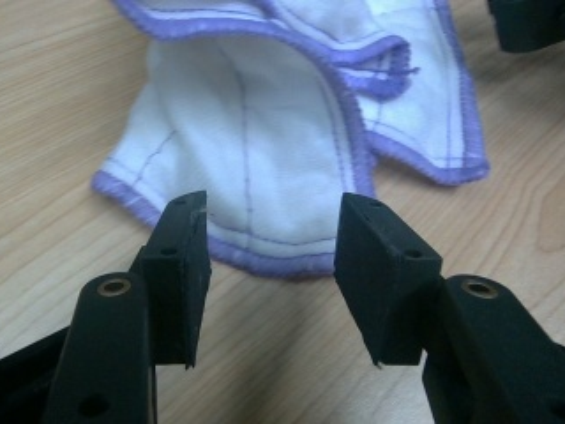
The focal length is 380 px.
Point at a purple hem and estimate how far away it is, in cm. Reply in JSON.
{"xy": [311, 265], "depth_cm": 12.2}
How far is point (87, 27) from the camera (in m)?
0.191
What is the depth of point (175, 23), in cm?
10.4
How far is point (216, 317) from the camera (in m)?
0.117
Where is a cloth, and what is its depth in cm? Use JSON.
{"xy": [299, 89], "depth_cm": 13.1}
